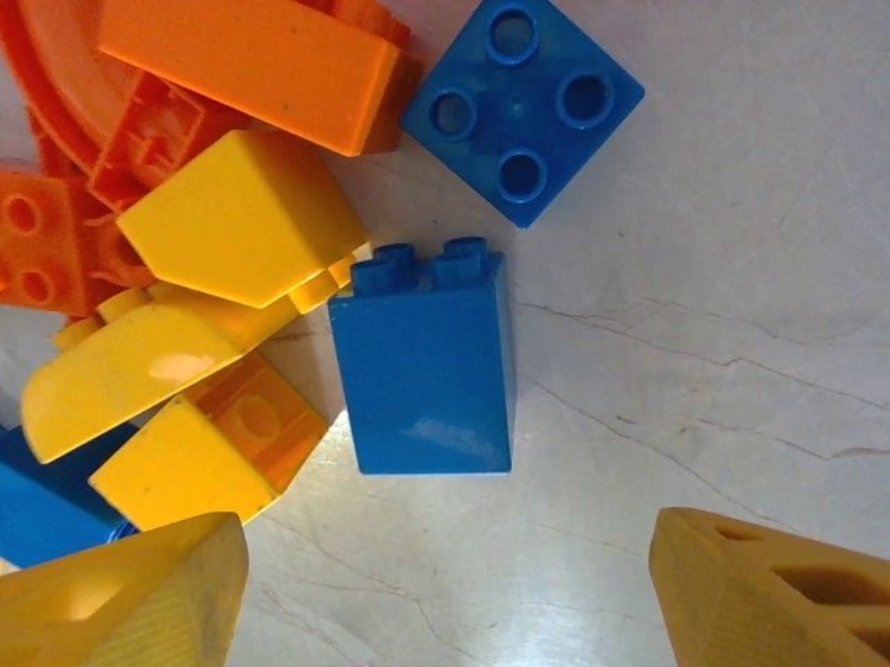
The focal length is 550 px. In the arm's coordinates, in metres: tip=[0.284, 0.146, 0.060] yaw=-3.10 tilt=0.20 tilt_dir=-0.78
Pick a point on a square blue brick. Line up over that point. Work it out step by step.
Square blue brick: pixel (522, 104)
Where the gripper would land: (459, 480)
Gap right in the picture ≈ 0.010 m
Gap up in the picture ≈ 0.072 m
Picture right, in the arm's axes = (cos(yaw), sin(yaw)) = (cos(-3.10), sin(-3.10)) = (-0.999, -0.042)
Picture up, in the arm's axes = (-sin(yaw), cos(yaw)) = (0.042, -0.999)
Move = gap right * picture right + gap up * picture up = 0.010 * (-0.999, -0.042) + 0.072 * (0.042, -0.999) = (-0.007, -0.072) m
Goal = tip + move = (0.284, 0.146) + (-0.007, -0.072) = (0.277, 0.074) m
Length of the move = sqrt((-0.007)^2 + (-0.072)^2) = 0.072 m
Lined up before the move (within 0.02 m)? 0.072 >= 0.02, so no
